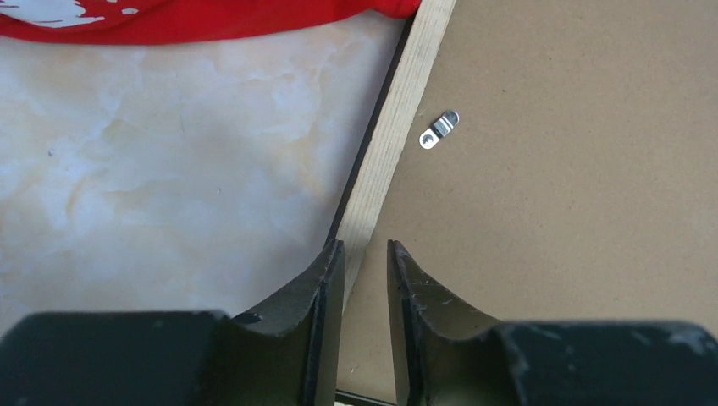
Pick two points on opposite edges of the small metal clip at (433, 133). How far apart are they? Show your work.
Actual span ≈ 2.5 cm
Edges: (421, 146), (456, 113)
Span in the image = √((456 − 421)² + (146 − 113)²) = 48 px
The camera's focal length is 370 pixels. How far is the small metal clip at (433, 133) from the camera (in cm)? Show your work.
Distance = focal length × actual span ÷ span in the image = 370 × 2.5 ÷ 48 = 19.3 cm
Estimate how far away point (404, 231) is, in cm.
18.0
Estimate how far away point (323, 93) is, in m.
0.172
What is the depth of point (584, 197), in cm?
20.1
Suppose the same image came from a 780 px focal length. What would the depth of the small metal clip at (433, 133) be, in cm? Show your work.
Distance = focal length × actual span ÷ span in the image = 780 × 2.5 ÷ 48 = 40.6 cm
